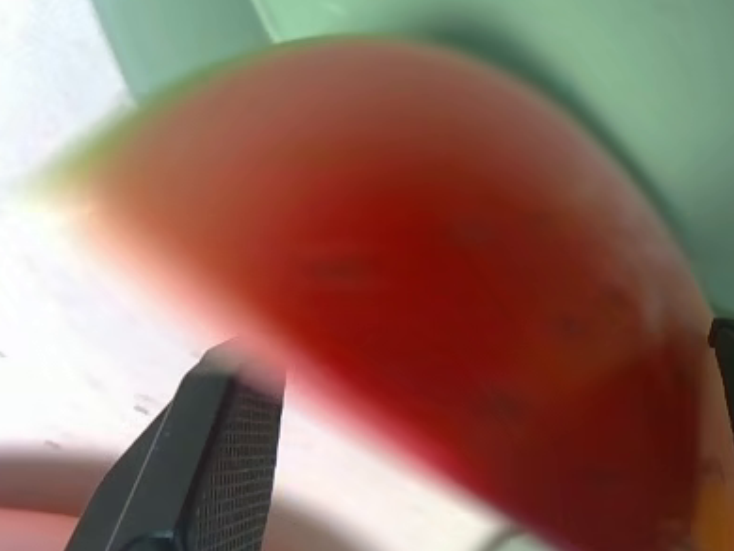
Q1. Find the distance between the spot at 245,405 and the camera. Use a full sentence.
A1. The spot at 245,405 sits 4.1in from the camera.

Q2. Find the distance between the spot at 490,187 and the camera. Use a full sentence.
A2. The spot at 490,187 sits 4.3in from the camera.

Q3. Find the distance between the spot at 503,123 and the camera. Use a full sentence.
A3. The spot at 503,123 sits 4.5in from the camera.

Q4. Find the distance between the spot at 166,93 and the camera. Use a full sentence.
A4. The spot at 166,93 sits 4.8in from the camera.

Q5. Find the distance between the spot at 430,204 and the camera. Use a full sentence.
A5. The spot at 430,204 sits 4.2in from the camera.

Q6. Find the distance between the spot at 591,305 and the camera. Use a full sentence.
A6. The spot at 591,305 sits 4.3in from the camera.

